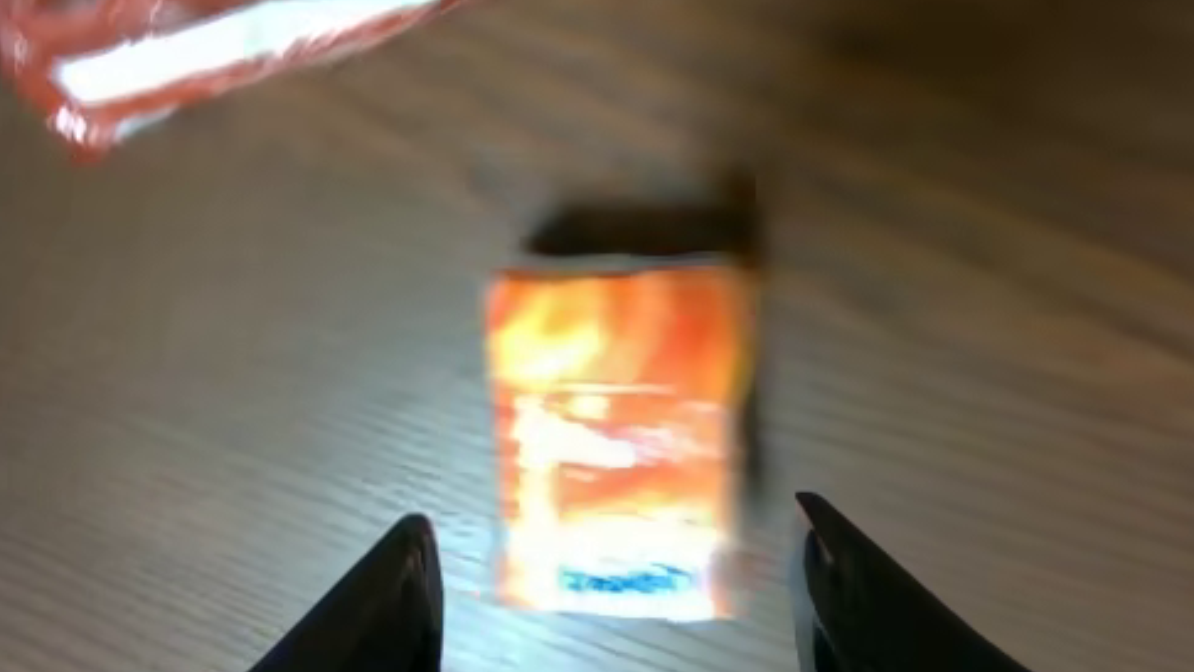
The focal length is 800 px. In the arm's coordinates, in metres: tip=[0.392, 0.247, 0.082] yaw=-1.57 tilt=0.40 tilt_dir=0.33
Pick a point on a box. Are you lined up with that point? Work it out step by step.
Box: pixel (624, 434)
Where the gripper would land: (631, 455)
Gap right in the picture ≈ -0.001 m
Gap up in the picture ≈ 0.004 m
Picture right, in the arm's axes = (cos(yaw), sin(yaw)) = (cos(-1.57), sin(-1.57)) = (0.001, -1.000)
Picture up, in the arm's axes = (-sin(yaw), cos(yaw)) = (1.000, 0.001)
Move = gap right × picture right + gap up × picture up = -0.001 × (0.001, -1.000) + 0.004 × (1.000, 0.001) = (0.004, 0.001) m
Target = tip + move = (0.392, 0.247) + (0.004, 0.001) = (0.396, 0.248) m
Distance to move = √(0.004² + 0.001²) = 0.004 m
Lined up (within 0.02 m)? 0.004 < 0.02, so yes
